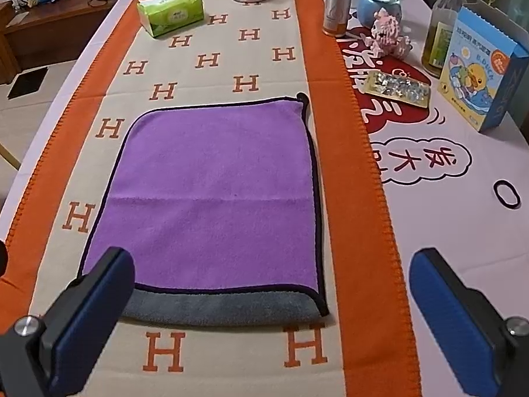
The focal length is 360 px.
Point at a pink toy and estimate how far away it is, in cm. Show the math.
Position in the image: (385, 41)
Opposite edges: (374, 19), (399, 59)
Size in pixels = √((399 - 374)² + (59 - 19)²) = 47 px
Actual size ≈ 9.2 cm
Depth = focal length · actual size / size in pixels = 360 · 9.2 / 47 = 70.5 cm
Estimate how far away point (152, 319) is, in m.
0.34
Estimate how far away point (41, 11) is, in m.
1.92
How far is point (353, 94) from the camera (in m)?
0.60
